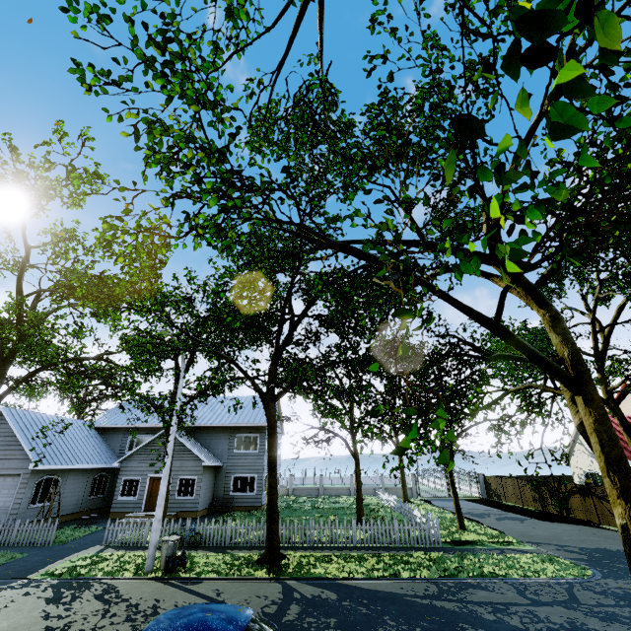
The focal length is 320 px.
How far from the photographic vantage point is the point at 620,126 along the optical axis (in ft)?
6.28

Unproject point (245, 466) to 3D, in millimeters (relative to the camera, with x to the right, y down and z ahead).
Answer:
(-5553, 12090, 25203)

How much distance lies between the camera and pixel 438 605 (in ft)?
29.0

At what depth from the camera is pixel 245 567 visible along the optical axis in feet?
39.5

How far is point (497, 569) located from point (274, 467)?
8995 millimetres

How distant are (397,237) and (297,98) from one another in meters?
6.89

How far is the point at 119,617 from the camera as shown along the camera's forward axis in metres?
8.27

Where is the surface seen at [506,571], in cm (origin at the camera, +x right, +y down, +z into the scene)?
(682, 915, 1128)

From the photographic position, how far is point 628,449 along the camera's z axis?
21.8 metres

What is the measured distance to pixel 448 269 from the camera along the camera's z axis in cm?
693

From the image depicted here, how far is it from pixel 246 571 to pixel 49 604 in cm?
575

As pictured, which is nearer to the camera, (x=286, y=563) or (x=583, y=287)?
(x=286, y=563)

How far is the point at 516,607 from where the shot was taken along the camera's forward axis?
8.67m

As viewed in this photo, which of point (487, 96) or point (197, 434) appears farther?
point (197, 434)

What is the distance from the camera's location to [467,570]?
37.4ft

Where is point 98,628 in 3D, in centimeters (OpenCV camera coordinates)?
(-533, 767, 773)

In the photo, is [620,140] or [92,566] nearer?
[620,140]

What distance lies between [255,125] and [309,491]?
3557 cm

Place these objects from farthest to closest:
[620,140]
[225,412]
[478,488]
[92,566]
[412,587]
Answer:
[478,488], [225,412], [92,566], [412,587], [620,140]

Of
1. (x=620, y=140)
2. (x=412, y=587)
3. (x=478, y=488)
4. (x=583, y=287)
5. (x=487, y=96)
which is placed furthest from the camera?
(x=478, y=488)

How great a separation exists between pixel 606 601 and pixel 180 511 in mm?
22071

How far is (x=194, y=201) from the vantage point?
4.49m

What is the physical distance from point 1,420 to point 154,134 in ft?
85.4
